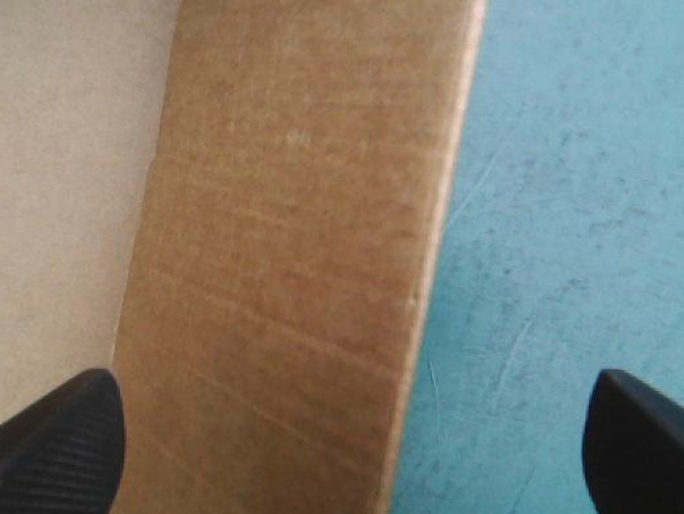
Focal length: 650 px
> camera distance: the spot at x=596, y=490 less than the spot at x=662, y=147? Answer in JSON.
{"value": true}
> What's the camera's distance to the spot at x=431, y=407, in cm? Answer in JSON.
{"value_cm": 22.1}
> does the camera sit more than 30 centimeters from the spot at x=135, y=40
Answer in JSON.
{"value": false}
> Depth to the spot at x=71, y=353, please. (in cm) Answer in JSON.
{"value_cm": 21.8}
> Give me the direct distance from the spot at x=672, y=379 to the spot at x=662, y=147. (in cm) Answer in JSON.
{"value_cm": 7.8}
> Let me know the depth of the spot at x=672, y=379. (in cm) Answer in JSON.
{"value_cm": 22.1}
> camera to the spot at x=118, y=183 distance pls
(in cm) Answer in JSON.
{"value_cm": 21.6}
